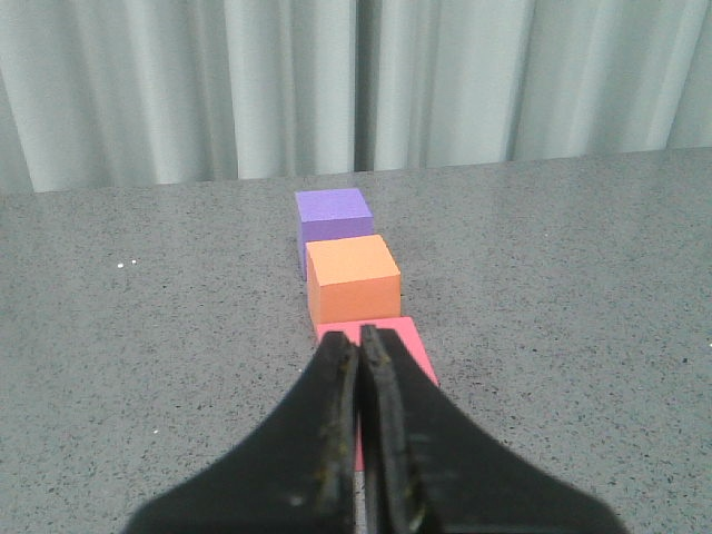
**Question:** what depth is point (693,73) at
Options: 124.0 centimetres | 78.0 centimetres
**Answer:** 78.0 centimetres

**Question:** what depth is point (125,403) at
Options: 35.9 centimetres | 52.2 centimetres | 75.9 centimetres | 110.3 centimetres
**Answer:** 35.9 centimetres

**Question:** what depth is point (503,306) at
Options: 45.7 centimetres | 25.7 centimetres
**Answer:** 45.7 centimetres

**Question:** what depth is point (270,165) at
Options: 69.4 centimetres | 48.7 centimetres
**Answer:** 69.4 centimetres

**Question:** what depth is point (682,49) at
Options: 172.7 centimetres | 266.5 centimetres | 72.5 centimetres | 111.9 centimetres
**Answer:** 72.5 centimetres

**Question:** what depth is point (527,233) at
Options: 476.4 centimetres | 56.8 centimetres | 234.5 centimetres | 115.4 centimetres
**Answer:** 56.8 centimetres

